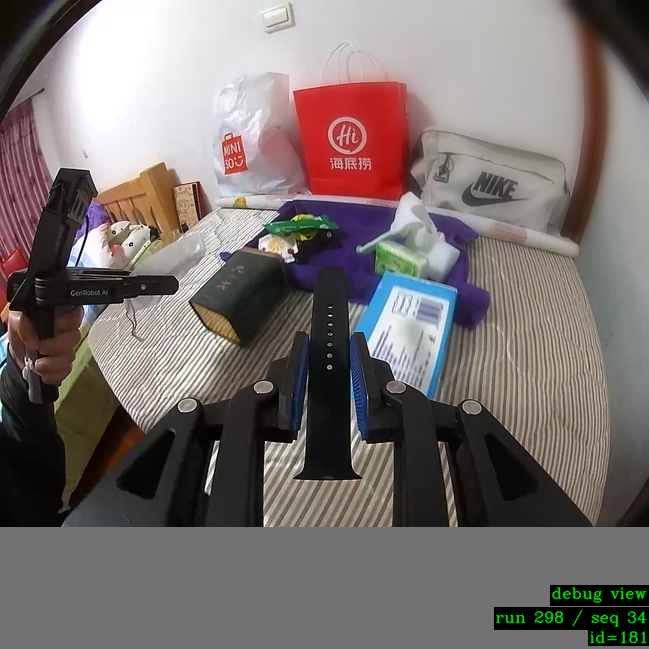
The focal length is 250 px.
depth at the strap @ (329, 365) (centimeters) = 11
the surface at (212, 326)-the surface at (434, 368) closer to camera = surface at (434, 368)
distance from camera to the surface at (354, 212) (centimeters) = 47
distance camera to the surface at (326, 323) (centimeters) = 13
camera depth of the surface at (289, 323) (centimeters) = 32
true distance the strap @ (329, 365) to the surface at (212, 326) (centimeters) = 24
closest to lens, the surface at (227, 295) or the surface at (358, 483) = surface at (358, 483)
